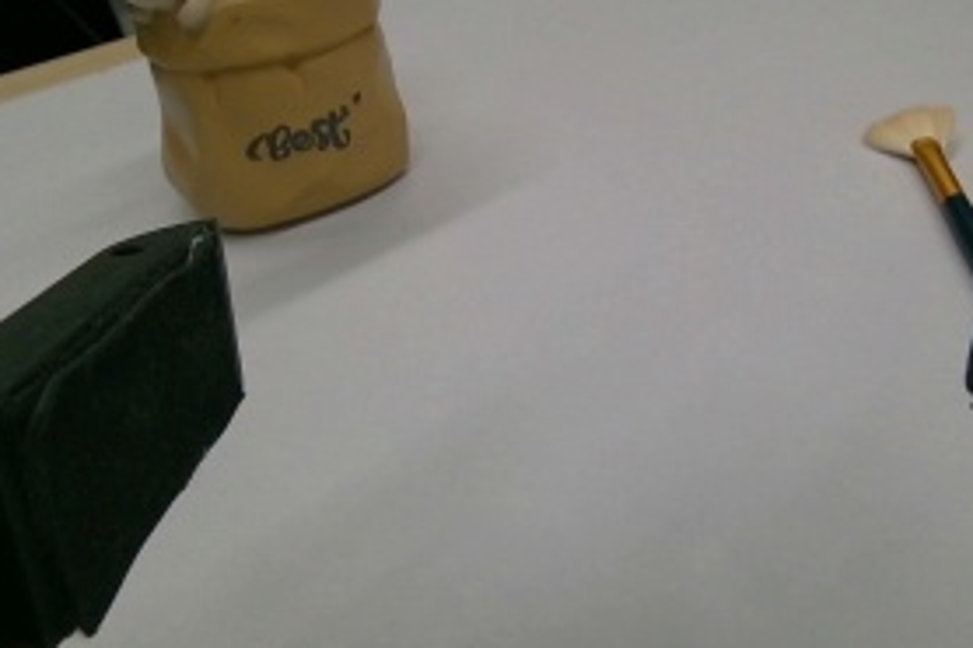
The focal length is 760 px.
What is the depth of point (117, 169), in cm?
28.6
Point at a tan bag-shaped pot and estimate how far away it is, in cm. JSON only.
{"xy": [278, 78], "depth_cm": 22.5}
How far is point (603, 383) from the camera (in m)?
0.18
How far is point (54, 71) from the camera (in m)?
0.37
